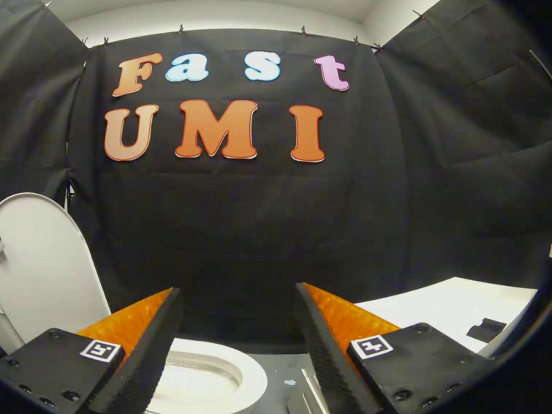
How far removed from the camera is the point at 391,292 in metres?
1.147

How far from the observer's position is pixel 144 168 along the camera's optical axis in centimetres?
101.4

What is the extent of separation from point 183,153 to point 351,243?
0.948 meters

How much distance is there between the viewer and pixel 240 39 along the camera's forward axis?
1055mm

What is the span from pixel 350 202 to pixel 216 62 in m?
1.116

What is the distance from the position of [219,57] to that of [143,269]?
4.699 feet

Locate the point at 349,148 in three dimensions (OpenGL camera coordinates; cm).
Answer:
(37.4, 32.3, -109.6)

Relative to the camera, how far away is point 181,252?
1.073 metres

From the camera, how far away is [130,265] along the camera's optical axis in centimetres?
109.2

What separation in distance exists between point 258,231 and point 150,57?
1.328 metres

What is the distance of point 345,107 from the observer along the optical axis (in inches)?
43.58

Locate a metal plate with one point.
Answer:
[310, 407]

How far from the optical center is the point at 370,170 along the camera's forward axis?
1.100 m

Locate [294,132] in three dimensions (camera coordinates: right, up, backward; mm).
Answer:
(95, 399, -1067)

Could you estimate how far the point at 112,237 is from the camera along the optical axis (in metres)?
1.059

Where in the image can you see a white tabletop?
[445, 305]
